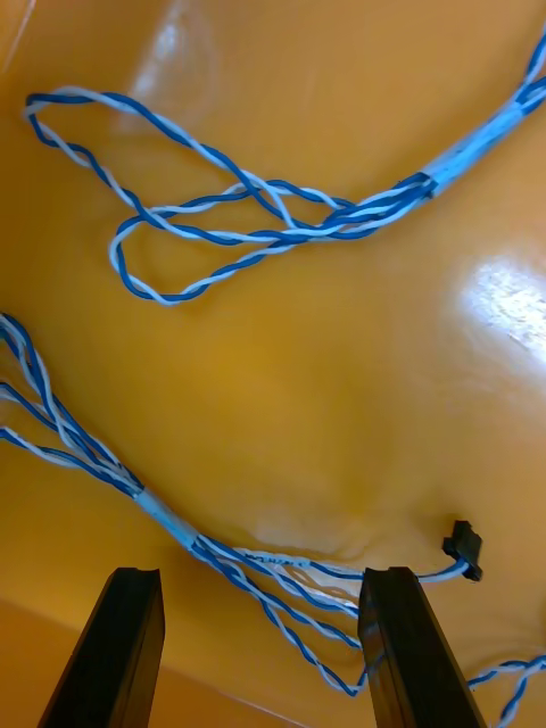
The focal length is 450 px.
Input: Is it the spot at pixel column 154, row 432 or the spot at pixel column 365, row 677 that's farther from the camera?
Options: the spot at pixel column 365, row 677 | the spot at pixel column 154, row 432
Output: the spot at pixel column 365, row 677
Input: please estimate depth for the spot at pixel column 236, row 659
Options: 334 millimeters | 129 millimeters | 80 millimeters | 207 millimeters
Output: 129 millimeters
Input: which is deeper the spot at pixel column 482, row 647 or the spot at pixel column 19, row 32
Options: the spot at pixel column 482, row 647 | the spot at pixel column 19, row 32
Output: the spot at pixel column 482, row 647
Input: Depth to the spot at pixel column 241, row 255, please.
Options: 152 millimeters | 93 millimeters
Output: 93 millimeters
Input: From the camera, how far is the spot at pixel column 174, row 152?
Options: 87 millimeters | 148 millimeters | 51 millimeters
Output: 87 millimeters
